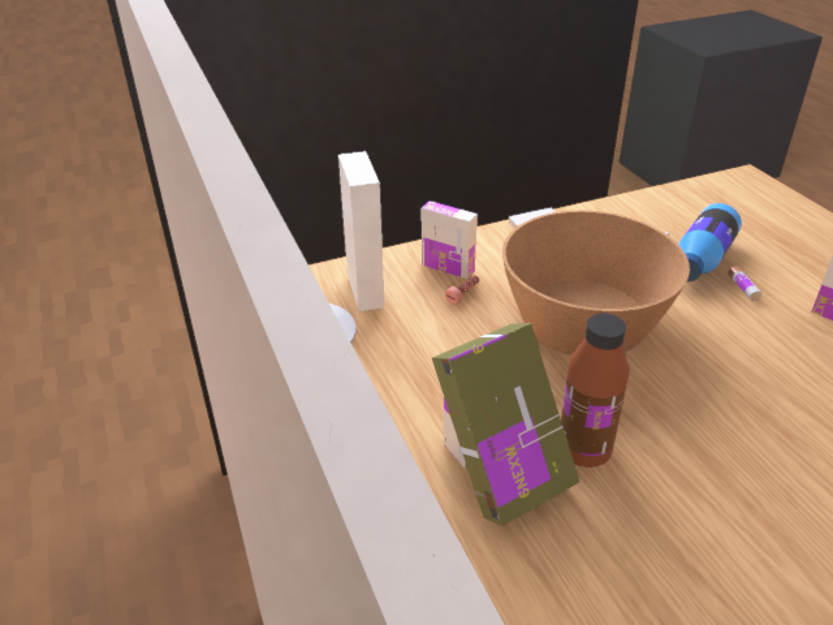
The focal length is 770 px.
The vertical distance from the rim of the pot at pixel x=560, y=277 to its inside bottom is 8 cm.
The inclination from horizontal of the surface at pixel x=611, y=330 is 2°.
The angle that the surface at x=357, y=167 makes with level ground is 0°.
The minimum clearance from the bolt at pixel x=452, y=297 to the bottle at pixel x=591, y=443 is 21 cm.
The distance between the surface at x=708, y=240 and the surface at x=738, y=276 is 5 cm.
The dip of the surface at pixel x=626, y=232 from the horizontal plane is 75°.
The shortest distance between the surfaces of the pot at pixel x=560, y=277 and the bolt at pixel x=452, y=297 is 5 cm.
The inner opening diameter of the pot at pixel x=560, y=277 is 18 cm.
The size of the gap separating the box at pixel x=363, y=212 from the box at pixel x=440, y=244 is 6 cm.
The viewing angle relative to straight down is 53°.
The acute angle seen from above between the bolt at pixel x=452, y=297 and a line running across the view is 50°.
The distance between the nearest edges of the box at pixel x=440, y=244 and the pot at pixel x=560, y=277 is 5 cm.
